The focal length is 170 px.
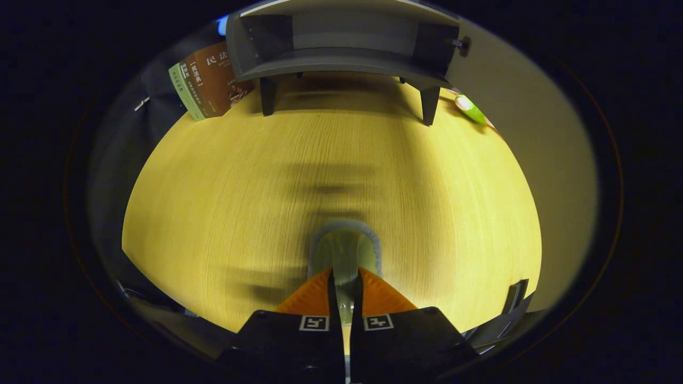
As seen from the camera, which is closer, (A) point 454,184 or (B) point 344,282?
(B) point 344,282

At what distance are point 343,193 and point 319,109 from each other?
8.51 inches

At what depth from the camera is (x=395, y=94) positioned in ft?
1.12

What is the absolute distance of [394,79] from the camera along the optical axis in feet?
1.26

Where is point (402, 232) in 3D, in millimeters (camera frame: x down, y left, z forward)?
(50, -73, 216)

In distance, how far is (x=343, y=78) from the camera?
0.37m

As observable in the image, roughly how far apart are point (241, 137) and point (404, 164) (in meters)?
0.30

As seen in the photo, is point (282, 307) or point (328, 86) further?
point (328, 86)

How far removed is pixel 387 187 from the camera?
0.788ft

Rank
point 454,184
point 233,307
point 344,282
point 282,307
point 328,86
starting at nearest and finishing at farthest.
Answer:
1. point 282,307
2. point 344,282
3. point 233,307
4. point 454,184
5. point 328,86

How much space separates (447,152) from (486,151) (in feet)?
0.46

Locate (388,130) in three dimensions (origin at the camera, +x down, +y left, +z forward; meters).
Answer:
(-0.140, -0.075, 0.285)

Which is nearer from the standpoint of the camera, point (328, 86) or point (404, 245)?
point (404, 245)

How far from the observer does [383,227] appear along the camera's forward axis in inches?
8.56

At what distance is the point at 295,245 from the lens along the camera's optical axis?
204 millimetres

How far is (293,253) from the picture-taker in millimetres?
200

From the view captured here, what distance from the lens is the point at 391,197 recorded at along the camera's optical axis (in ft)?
0.77

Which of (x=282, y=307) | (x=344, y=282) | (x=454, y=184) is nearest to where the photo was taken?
(x=282, y=307)

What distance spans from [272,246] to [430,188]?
242 millimetres

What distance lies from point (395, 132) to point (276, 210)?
0.25 metres

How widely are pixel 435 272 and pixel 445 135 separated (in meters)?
0.29

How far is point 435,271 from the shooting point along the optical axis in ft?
0.64

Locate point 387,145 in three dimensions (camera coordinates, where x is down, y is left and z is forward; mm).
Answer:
(-102, -68, 271)
